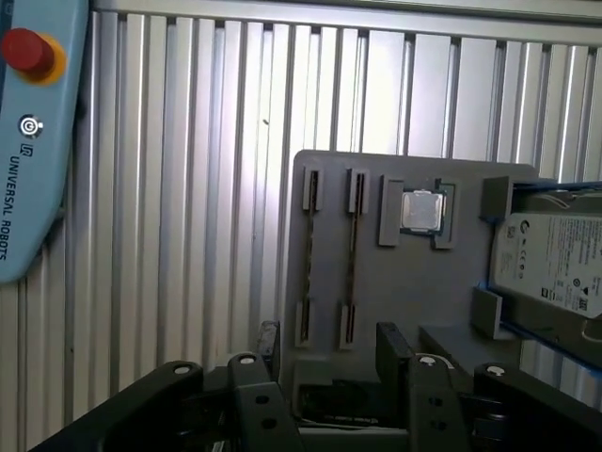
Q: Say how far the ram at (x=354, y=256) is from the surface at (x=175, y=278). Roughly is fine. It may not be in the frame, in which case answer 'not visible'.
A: about 154 mm
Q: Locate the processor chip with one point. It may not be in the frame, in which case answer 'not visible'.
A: (x=420, y=210)
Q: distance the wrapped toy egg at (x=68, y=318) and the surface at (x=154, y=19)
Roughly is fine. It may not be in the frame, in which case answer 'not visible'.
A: not visible
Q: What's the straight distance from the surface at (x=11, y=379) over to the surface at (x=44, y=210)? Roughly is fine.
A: about 163 mm
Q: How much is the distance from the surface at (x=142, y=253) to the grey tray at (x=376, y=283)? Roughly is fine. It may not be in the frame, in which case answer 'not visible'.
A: about 202 mm
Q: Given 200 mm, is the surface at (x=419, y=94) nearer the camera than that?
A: no
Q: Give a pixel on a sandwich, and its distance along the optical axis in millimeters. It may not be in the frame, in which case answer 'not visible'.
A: not visible
